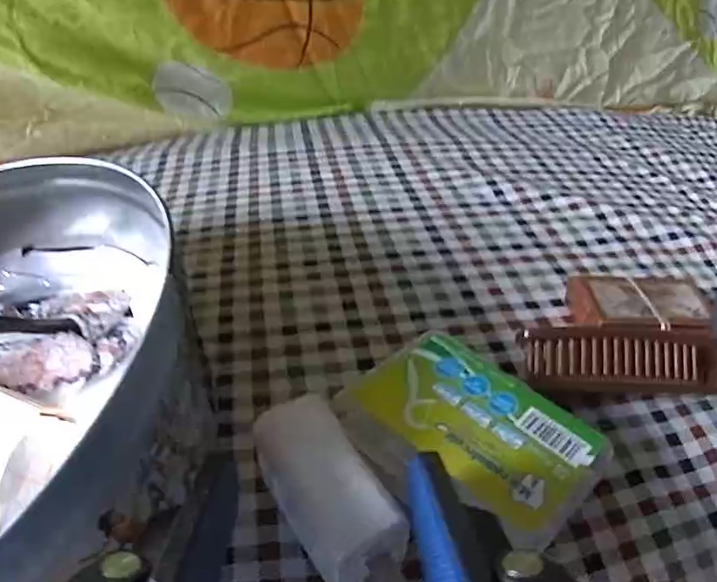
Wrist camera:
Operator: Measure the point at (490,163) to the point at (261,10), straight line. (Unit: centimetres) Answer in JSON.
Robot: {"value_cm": 20.5}
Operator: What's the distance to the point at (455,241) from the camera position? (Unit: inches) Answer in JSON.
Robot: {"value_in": 10.8}
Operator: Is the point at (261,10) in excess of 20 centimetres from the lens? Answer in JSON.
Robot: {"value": true}
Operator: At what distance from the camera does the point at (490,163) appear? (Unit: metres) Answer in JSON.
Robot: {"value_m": 0.358}
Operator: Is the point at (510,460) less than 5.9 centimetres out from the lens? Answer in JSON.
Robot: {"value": false}
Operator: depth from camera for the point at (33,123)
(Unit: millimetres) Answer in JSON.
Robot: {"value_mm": 360}
